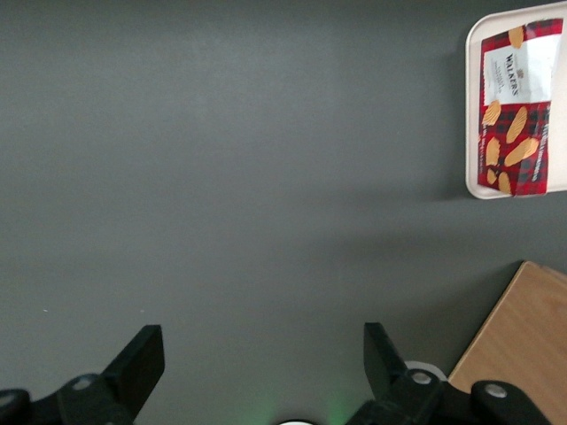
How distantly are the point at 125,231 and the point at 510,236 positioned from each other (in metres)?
0.663

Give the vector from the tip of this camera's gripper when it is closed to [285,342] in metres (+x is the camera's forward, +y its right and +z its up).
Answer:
(0.494, 0.012, -0.188)

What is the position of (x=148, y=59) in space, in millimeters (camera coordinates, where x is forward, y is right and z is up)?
(527, -212, 243)

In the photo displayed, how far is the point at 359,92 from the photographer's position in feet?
1.706

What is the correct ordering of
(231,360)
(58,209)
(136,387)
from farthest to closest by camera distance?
1. (231,360)
2. (58,209)
3. (136,387)

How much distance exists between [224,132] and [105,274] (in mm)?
353

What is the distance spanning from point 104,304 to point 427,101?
0.677m

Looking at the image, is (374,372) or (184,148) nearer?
(374,372)

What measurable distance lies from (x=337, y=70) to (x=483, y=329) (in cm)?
51.0

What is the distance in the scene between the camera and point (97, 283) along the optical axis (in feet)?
2.132

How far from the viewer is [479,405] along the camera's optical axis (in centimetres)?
9.2

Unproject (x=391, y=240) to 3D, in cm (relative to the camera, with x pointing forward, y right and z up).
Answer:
(58.3, 17.9, -4.0)

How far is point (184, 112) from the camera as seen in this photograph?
21.49 inches

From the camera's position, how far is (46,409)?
0.326ft

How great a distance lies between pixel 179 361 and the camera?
2.263ft

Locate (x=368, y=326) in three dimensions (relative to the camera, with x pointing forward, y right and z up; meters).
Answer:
(0.142, 0.034, -0.045)

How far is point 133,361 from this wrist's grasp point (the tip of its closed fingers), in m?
0.060

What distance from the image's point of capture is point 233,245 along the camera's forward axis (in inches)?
23.88

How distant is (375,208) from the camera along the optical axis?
1.869ft

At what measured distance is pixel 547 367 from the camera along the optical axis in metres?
0.473

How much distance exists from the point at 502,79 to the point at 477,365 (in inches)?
18.21

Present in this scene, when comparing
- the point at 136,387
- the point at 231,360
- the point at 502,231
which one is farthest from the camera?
the point at 231,360

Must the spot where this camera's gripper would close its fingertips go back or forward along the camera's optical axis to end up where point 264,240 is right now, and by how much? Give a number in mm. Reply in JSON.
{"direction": "forward", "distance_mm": 436}

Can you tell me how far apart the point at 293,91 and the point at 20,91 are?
0.442 m

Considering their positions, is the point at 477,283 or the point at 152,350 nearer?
the point at 152,350

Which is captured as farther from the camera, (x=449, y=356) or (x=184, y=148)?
(x=449, y=356)

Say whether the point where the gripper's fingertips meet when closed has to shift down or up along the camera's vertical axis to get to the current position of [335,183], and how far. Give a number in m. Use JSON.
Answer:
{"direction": "up", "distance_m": 0.107}
